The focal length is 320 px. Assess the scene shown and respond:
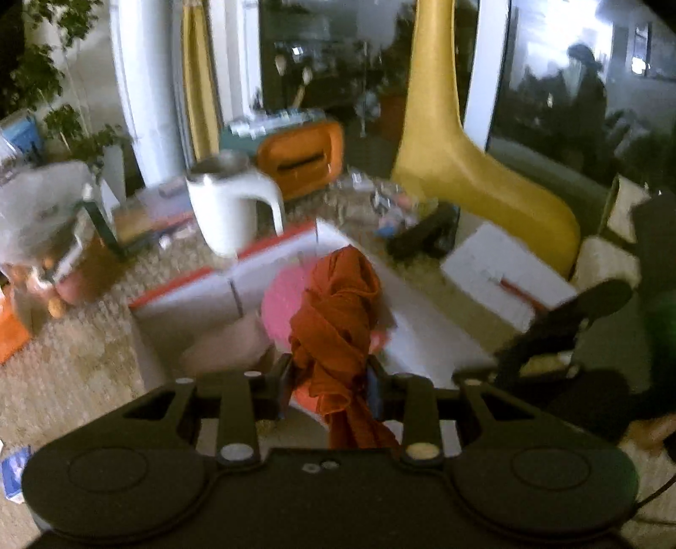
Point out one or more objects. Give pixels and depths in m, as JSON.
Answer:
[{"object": "rust-orange cloth", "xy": [338, 321], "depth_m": 0.140}]

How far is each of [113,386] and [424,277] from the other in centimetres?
43.0

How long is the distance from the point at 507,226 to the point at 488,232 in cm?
40.6

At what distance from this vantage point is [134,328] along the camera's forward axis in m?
0.226

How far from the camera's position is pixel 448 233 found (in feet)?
1.565

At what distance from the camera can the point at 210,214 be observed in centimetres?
39.7

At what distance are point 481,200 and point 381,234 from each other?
0.535 metres

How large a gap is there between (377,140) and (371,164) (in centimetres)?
53.3

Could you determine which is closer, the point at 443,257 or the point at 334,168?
the point at 443,257

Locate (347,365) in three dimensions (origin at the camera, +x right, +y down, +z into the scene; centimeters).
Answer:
(0.6, 3.2, 12.6)

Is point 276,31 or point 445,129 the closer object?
point 445,129

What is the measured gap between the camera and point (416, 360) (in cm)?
28.7

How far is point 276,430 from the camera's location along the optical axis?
26.7 cm

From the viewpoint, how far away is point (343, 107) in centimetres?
259.7

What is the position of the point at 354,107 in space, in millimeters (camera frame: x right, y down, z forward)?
(186, -1554, 2400)

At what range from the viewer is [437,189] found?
2.917 feet

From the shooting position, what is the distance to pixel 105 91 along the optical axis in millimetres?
1104

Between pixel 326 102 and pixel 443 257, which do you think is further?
pixel 326 102
